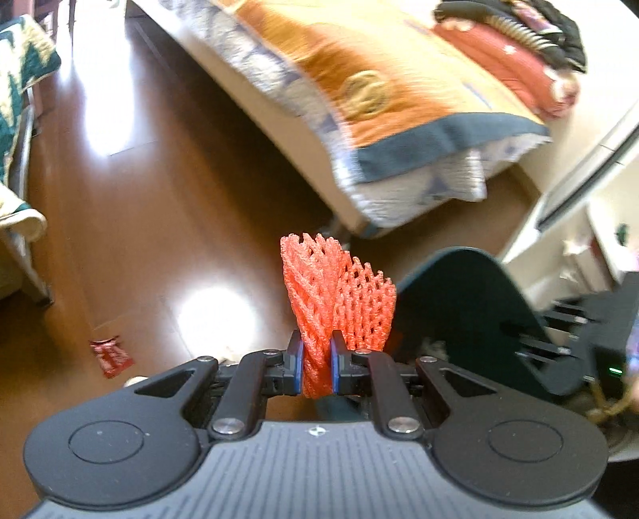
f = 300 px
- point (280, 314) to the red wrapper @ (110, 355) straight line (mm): 322
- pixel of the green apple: not in the image
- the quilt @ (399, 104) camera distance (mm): 314
